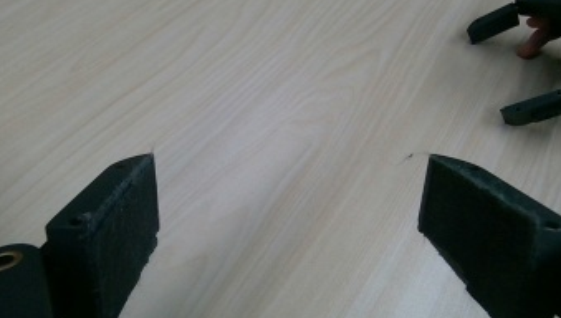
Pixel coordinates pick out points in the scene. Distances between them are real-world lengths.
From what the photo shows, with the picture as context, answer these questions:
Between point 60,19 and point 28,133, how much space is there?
0.396 ft

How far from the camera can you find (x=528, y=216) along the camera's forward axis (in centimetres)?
6.9

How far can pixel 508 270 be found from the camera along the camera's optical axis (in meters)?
0.073

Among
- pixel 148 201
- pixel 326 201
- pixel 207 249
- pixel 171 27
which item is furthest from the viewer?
pixel 171 27

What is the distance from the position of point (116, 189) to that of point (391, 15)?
1.168 ft

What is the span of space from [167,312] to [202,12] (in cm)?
25.8

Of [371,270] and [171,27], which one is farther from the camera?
[171,27]

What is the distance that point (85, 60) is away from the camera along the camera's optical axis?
0.935ft

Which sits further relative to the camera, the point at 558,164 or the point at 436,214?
the point at 558,164

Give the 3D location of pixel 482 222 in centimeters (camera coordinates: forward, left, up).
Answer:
(7.9, -4.3, -1.4)

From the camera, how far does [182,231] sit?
0.229m

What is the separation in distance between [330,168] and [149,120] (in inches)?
5.50

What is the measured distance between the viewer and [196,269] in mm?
220

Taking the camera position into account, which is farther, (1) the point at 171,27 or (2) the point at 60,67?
(1) the point at 171,27

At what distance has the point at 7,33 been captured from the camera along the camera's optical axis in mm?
288

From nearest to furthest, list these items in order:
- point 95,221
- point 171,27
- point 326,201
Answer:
1. point 95,221
2. point 326,201
3. point 171,27

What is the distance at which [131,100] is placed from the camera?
272 mm

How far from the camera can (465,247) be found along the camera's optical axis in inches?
3.33

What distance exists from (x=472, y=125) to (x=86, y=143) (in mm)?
304

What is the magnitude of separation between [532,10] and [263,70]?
238mm

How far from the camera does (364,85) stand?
31.2 cm

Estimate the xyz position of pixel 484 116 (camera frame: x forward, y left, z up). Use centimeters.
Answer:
(31.2, -17.1, 3.6)

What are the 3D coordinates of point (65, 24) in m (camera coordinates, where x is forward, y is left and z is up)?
(0.301, 0.190, 0.119)
